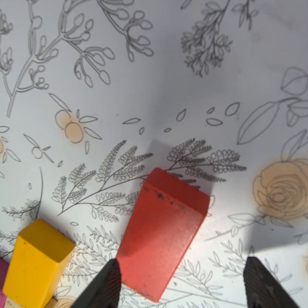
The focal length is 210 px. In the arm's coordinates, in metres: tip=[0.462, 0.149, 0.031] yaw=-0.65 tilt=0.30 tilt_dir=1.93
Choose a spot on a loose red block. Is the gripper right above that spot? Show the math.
Loose red block: at (163, 231)
Where the gripper would land: (181, 269)
Gap right in the picture ≈ -0.008 m
Gap up in the picture ≈ 0.018 m
Picture right, in the arm's axes = (cos(yaw), sin(yaw)) = (cos(-0.65), sin(-0.65)) = (0.796, -0.605)
Picture up, in the arm's axes = (-sin(yaw), cos(yaw)) = (0.605, 0.796)
Move = gap right × picture right + gap up × picture up = -0.008 × (0.796, -0.605) + 0.018 × (0.605, 0.796) = (0.005, 0.019) m
Goal = tip + move = (0.462, 0.149) + (0.005, 0.019) = (0.467, 0.168) m
Length of the move = √(0.005² + 0.019²) = 0.01965 m
Lined up (within 0.02 m)? 0.01965 < 0.02, so yes
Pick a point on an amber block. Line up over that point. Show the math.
Amber block: at (37, 262)
Where the gripper would land: (181, 269)
Gap right in the picture ≈ -0.088 m
Gap up in the picture ≈ -0.018 m (as if seen from straight overhead; perspective puts the point's pixel above the landing spot)
Picture right, in the arm's axes = (cos(yaw), sin(yaw)) = (cos(-0.65), sin(-0.65)) = (0.796, -0.605)
Picture up, in the arm's axes = (-sin(yaw), cos(yaw)) = (0.605, 0.796)
Move = gap right × picture right + gap up × picture up = -0.088 × (0.796, -0.605) + (-0.018) × (0.605, 0.796) = (-0.081, 0.039) m
Goal = tip + move = (0.462, 0.149) + (-0.081, 0.039) = (0.381, 0.188) m
Length of the move = √((-0.081)² + 0.039²) = 0.090 m
Lined up already (within 0.02 m)? 0.090 ≥ 0.02, so no
